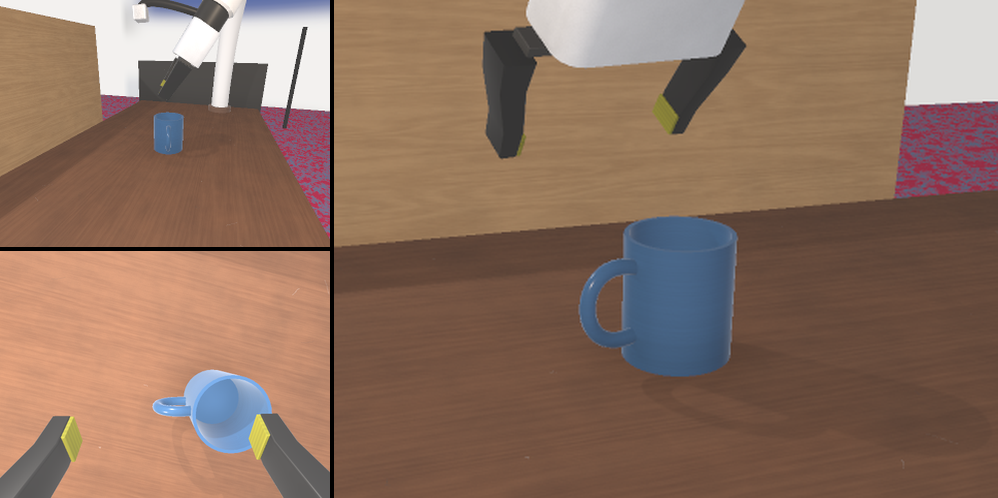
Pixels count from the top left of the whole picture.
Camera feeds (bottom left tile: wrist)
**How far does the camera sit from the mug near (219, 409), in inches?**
10.7

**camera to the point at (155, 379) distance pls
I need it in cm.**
27.3

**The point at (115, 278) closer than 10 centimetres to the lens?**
Nope

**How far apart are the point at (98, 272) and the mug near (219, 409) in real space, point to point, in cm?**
22.0

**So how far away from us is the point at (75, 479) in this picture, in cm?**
28.2

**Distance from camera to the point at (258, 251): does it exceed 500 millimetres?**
Nope

